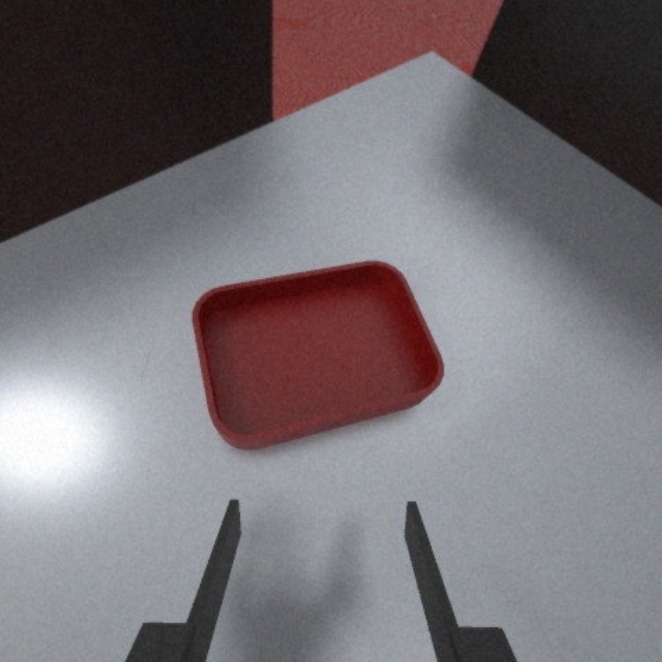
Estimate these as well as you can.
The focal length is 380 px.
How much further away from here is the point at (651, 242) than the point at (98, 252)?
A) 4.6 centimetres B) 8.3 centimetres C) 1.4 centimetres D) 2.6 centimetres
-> B) 8.3 centimetres
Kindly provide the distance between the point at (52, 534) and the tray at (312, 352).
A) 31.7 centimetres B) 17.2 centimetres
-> B) 17.2 centimetres
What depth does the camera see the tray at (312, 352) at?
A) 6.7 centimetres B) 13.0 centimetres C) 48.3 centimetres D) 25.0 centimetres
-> D) 25.0 centimetres
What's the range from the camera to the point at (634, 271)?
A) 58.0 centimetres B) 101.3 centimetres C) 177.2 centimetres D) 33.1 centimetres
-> D) 33.1 centimetres
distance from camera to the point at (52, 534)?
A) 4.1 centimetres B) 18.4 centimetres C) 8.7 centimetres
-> B) 18.4 centimetres
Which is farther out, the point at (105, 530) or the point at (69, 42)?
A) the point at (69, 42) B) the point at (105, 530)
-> A) the point at (69, 42)
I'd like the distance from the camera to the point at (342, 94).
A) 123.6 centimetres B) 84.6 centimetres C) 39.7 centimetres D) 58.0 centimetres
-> C) 39.7 centimetres
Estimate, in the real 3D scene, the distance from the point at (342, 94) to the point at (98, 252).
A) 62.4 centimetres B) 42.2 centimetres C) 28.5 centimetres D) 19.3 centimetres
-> C) 28.5 centimetres
